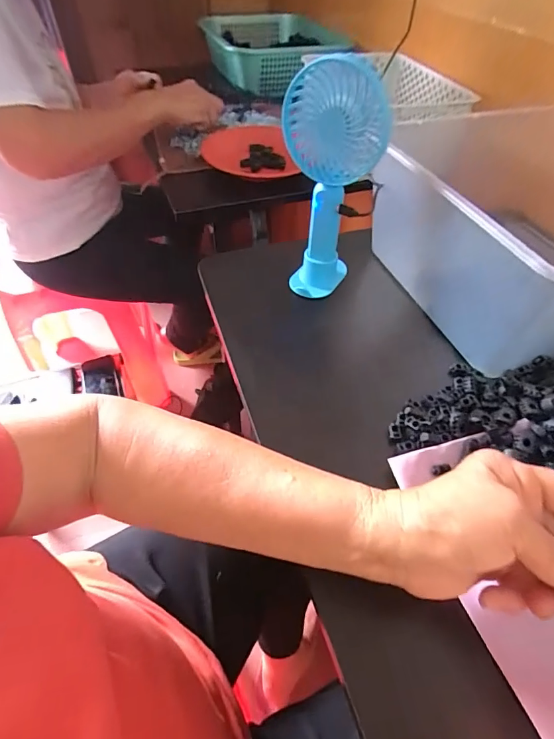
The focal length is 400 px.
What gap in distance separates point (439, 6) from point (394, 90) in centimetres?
16.9

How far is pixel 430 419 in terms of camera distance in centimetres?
35.7

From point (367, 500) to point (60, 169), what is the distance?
643mm

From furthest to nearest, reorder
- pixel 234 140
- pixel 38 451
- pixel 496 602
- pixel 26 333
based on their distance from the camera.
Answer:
pixel 26 333 → pixel 234 140 → pixel 38 451 → pixel 496 602

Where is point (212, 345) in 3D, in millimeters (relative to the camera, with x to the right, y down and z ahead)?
(-216, -79, 1350)

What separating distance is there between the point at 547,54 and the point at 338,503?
88.8cm

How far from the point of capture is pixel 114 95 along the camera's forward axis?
904 millimetres

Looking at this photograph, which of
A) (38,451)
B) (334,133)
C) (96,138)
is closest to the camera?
(38,451)

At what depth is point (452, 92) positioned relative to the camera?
67.6cm

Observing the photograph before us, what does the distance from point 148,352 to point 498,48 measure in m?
1.049

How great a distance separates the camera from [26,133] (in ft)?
1.856

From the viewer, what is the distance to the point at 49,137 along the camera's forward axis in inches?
22.52

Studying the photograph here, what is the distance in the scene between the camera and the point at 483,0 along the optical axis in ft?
2.071

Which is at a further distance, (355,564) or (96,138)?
(96,138)

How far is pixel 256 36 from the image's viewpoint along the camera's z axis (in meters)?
1.116

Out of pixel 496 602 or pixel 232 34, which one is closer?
pixel 496 602

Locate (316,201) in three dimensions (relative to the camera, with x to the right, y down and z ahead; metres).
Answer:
(0.042, -0.177, 0.426)

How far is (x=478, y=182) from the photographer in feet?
1.851

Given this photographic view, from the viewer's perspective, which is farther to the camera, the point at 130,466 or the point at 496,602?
the point at 130,466

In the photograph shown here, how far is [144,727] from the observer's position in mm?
220

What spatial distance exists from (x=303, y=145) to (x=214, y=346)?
982mm

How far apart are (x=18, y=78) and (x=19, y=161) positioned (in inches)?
6.60

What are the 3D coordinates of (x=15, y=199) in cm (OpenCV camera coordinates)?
(-47.7, -30.9, 73.7)
